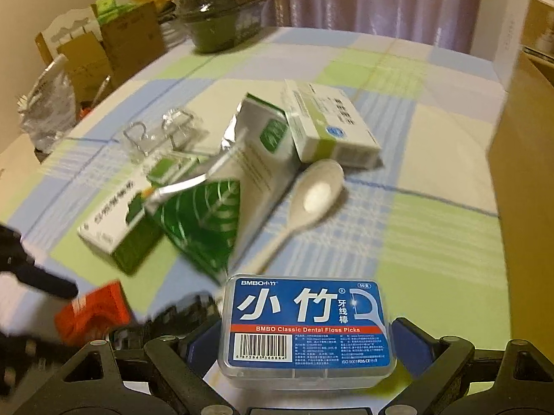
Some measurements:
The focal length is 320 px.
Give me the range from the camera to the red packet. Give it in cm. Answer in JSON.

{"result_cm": 17.0}

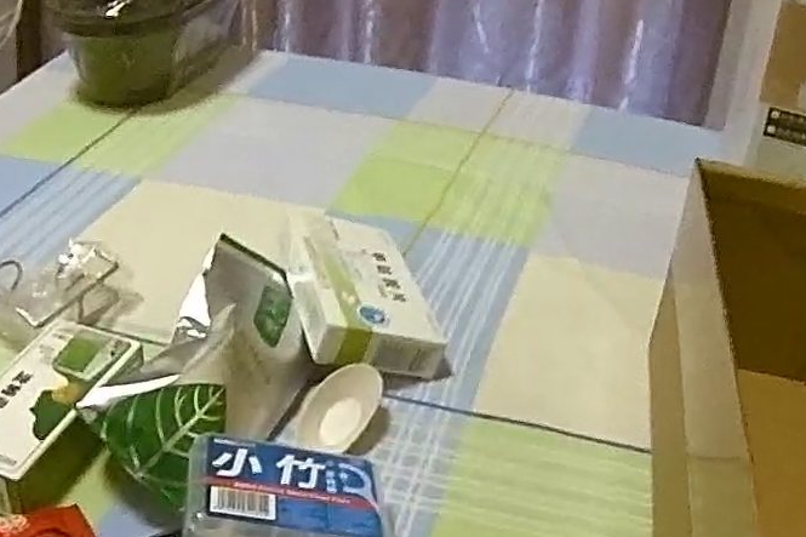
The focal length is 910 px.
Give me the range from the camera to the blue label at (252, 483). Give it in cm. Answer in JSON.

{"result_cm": 36.9}

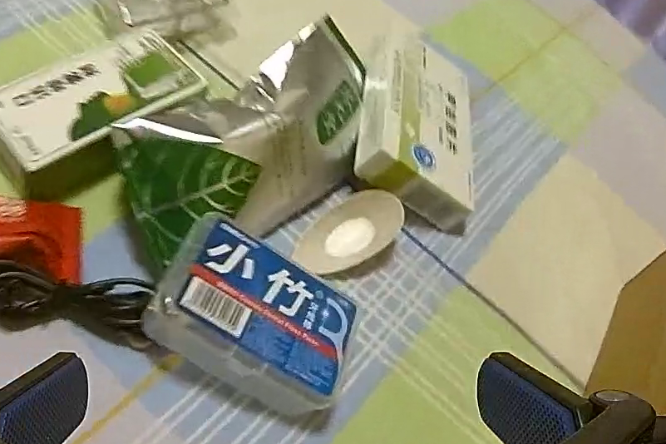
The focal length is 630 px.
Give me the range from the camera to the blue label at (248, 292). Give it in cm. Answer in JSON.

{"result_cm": 24.3}

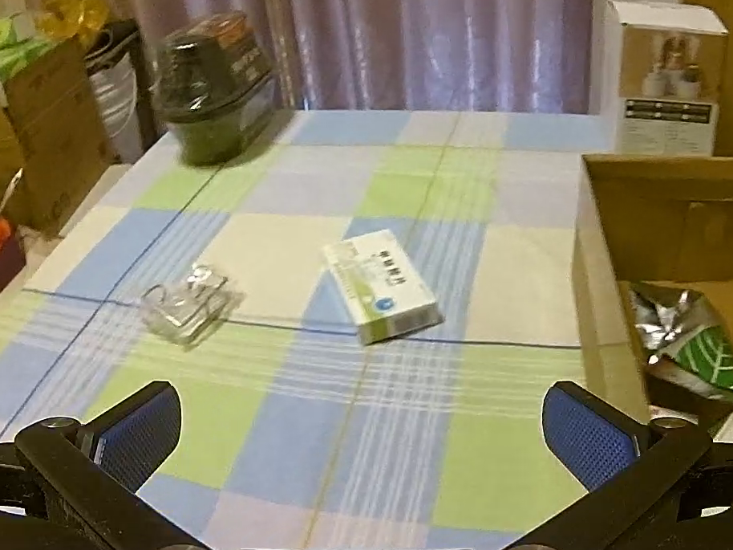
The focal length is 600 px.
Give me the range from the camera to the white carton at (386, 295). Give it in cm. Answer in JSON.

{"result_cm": 50.6}

